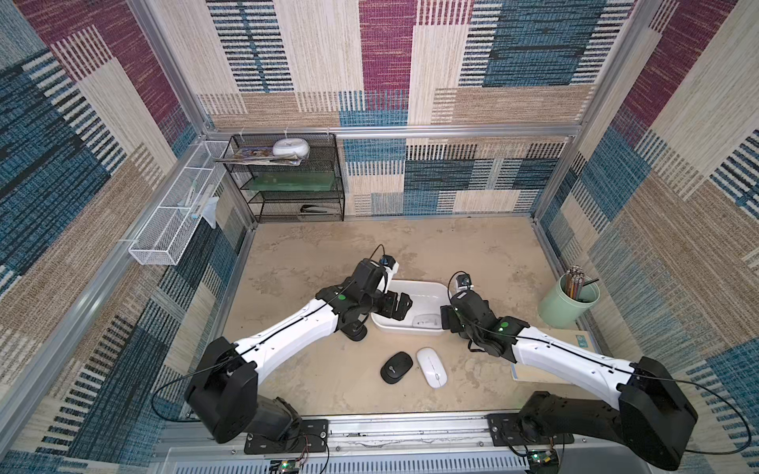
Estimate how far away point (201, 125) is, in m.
0.917
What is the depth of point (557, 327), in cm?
92.8
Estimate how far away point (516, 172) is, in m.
1.121
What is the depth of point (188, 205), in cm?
77.9
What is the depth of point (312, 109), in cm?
91.3
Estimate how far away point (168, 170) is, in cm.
80.5
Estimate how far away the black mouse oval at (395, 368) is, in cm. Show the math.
Edges: (383, 382), (407, 353)
Actual size ≈ 10.3 cm
Size in the image = √((407 − 383)² + (382 − 353)²) = 38 px
Focal length ≈ 300 px
Distance = focal length × actual size ÷ size in the image = 300 × 10.3 ÷ 38 = 81.3 cm
